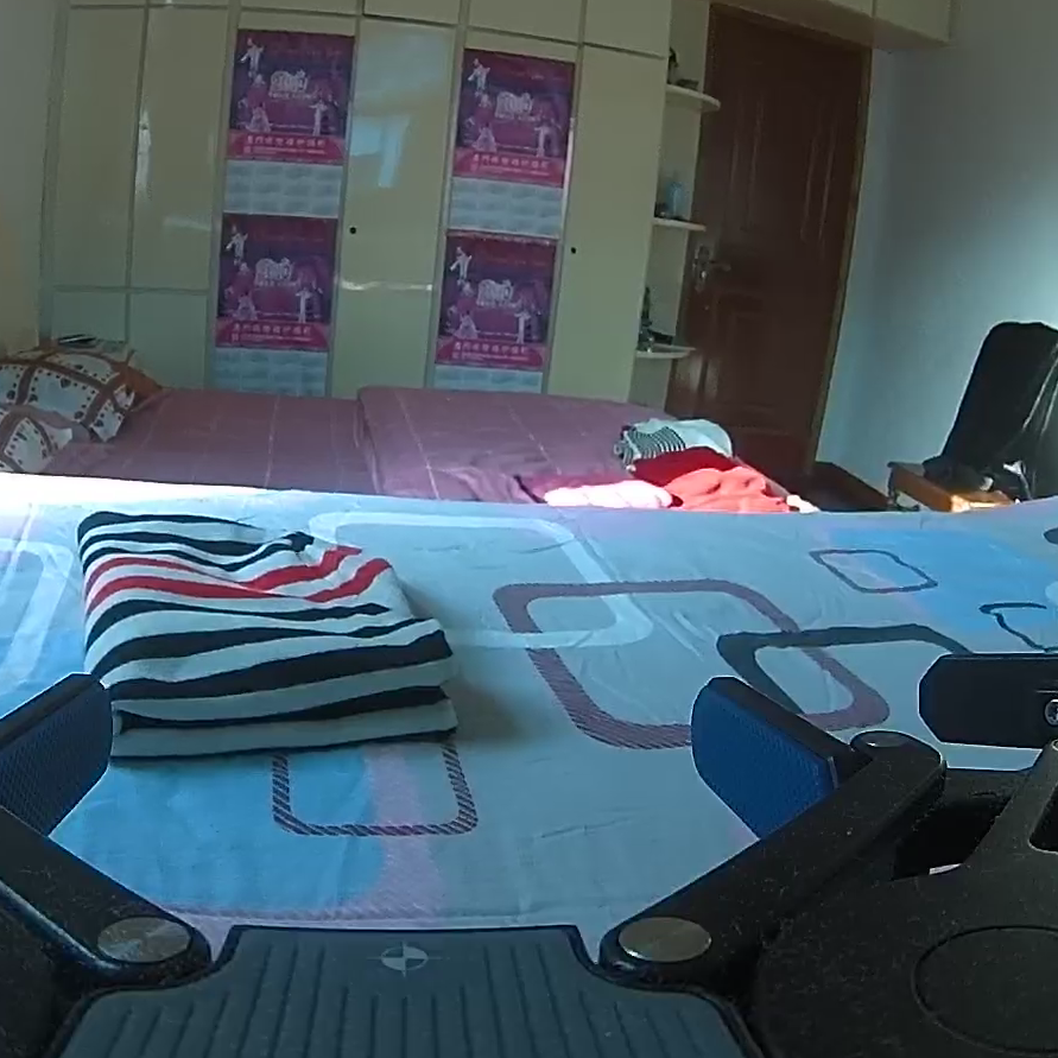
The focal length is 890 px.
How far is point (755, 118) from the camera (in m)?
3.475
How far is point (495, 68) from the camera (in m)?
2.821
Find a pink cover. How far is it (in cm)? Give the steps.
Location: (454, 445)
Endpoints: (365, 441), (613, 452)
Size in pixels = √((613 − 365)² + (452 − 441)²) = 248 px
Real size ≈ 60.5 cm
Depth = focal length × real size / size in pixels = 890 × 60.5 / 248 = 217.1 cm
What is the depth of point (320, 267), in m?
2.958
